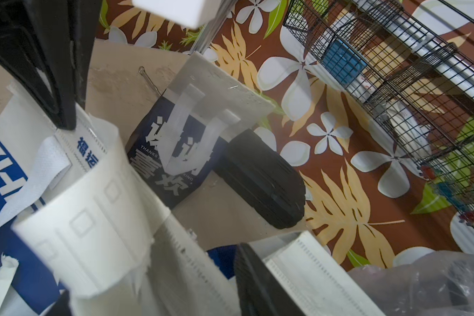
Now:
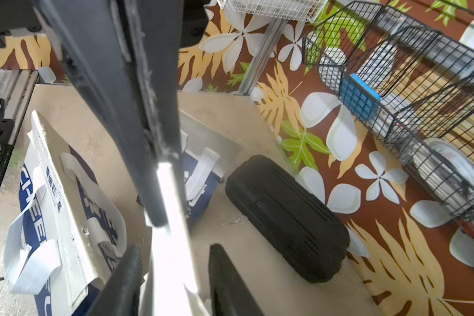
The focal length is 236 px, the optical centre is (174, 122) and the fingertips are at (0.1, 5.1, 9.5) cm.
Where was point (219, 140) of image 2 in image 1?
[248, 101]
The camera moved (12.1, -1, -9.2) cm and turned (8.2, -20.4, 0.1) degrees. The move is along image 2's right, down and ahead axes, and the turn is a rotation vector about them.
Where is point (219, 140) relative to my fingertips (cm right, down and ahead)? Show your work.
In image 1: (248, 101)
Lens distortion: small
Corrected for the turn = (248, 101) rotated by (-8.2, 20.4, -0.1) degrees = (357, 134)
Disparity in x = 357 - 219 = 138 px
Pixels from centre = 357 - 174 = 183 px
Depth = (focal length × move right - pixels from centre × move ahead) / disparity = (236 × 12.1 - 183 × (-9.2)) / 138 = (2855.6 - (-1683.6)) / 138 = 4539.2 / 138 = 32.9 cm
Right of the camera ≈ 6.3 cm
Down from the camera ≈ 2.3 cm
Offset = (right, down, depth) - fingertips = (6.3, 2.3, 32.9) - (0.1, 5.1, 9.5) = (6.2, -2.8, 23.4) cm
Would closing now pinch that exact spot? no
